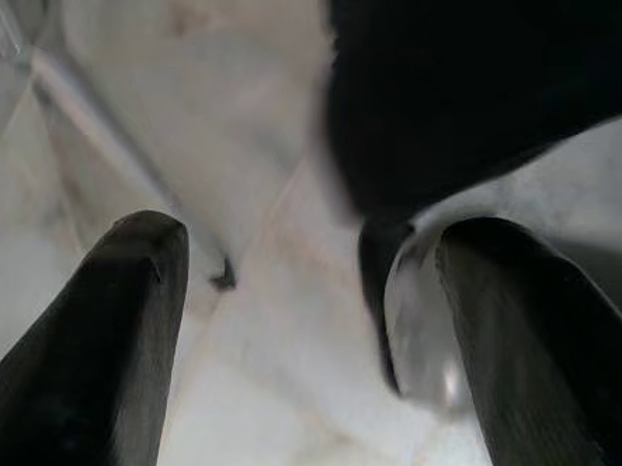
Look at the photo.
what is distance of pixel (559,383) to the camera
The camera is 65 mm from pixel (559,383).
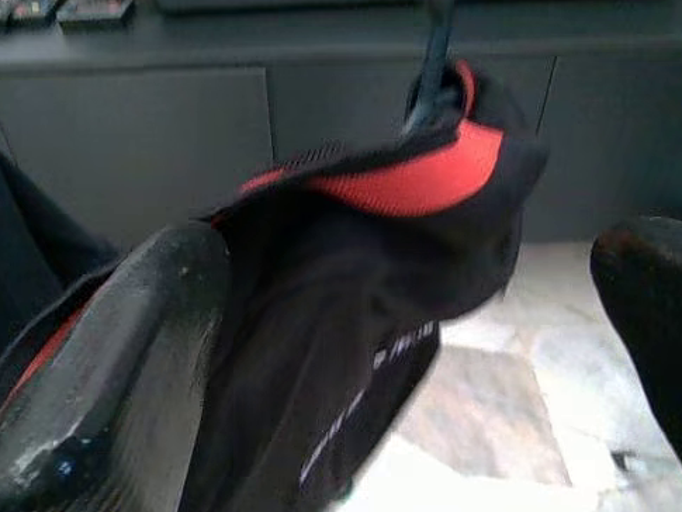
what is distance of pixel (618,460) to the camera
The camera is 834 mm from pixel (618,460).
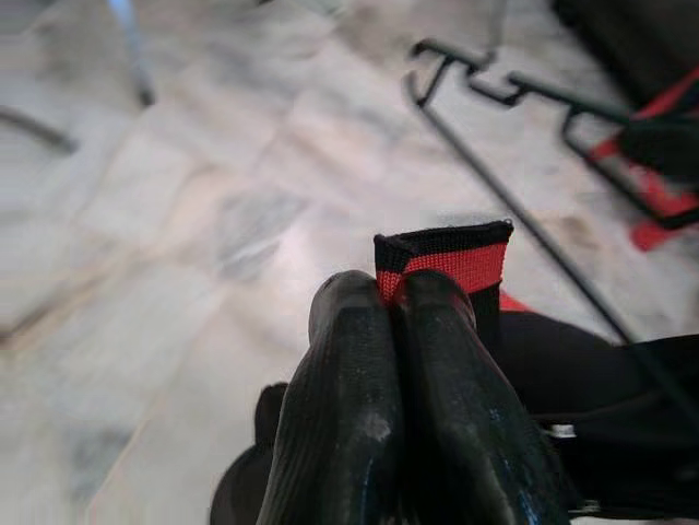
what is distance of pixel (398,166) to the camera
The camera is 1061 mm from pixel (398,166).
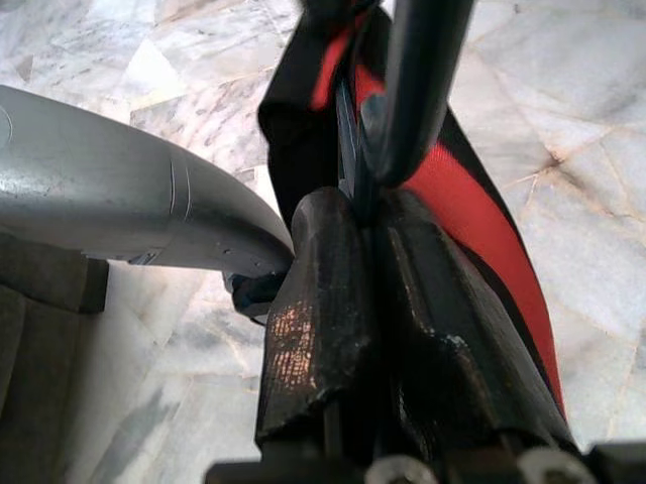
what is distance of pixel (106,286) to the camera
The camera is 931 mm from pixel (106,286).
